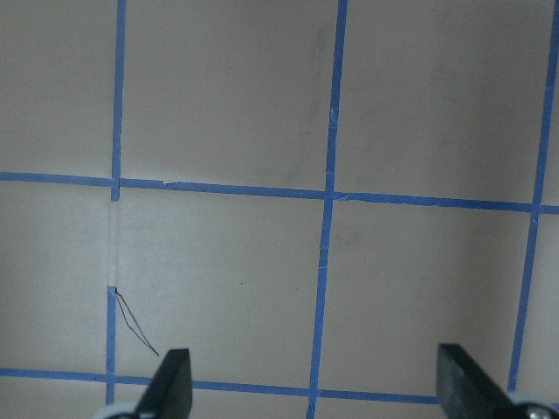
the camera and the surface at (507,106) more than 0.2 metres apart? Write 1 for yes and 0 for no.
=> 1
